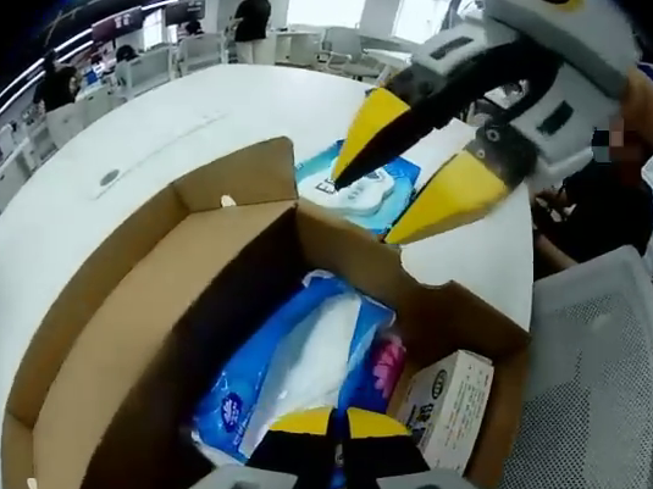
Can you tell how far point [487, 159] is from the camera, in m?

about 0.074 meters

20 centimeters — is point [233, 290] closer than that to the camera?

yes

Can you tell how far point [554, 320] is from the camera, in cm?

about 20.0 centimeters

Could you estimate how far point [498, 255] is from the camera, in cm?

about 26.3 centimeters

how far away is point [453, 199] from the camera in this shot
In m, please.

about 0.081 meters

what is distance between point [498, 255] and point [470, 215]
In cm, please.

about 24.2 centimeters

